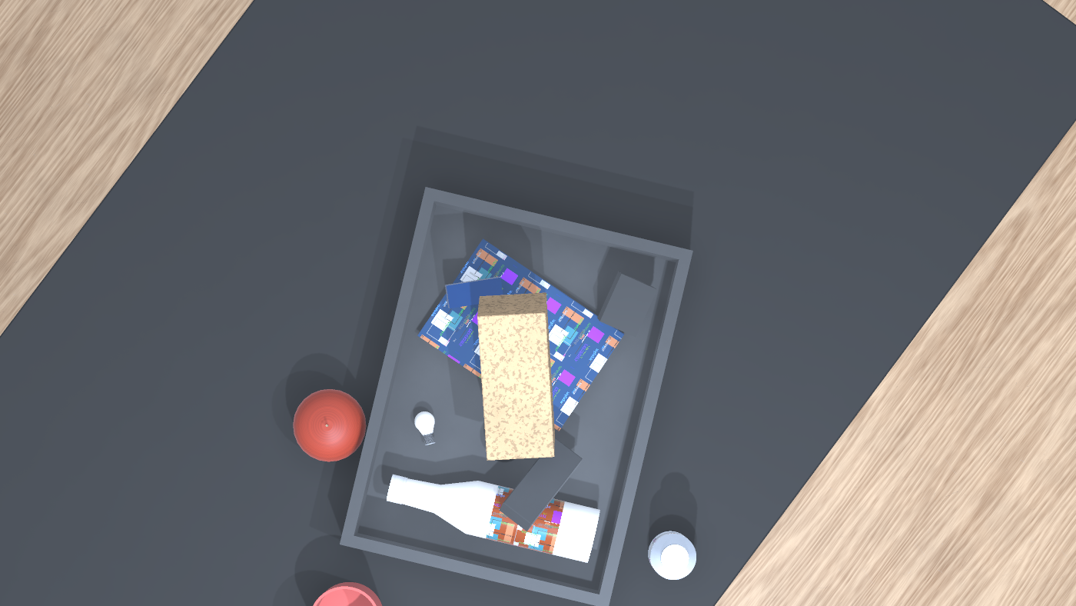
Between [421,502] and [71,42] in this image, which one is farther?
[71,42]

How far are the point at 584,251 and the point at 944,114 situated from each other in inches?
16.91

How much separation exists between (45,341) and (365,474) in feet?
1.30

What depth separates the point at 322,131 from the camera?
3.41 meters

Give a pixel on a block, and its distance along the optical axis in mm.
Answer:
(540, 486), 3315 mm

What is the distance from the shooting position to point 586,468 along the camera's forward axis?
339.4cm

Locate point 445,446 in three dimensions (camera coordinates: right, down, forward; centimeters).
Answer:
(-10.3, 15.9, 339.5)

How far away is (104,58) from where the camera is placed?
4.12m

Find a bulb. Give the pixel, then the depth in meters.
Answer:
(425, 425), 3.374 meters

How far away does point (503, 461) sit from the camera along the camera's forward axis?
336.5 cm

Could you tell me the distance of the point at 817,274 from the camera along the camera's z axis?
3.40 metres

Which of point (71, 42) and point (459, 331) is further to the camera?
point (71, 42)

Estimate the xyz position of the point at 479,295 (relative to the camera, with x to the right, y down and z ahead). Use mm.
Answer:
(-65, -8, 3371)

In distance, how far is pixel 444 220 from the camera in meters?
3.40

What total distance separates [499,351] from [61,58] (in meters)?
1.13

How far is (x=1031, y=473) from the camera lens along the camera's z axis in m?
4.10

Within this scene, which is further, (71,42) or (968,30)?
(71,42)

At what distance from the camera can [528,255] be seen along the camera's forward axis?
3402mm

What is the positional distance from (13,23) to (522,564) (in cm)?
120.5
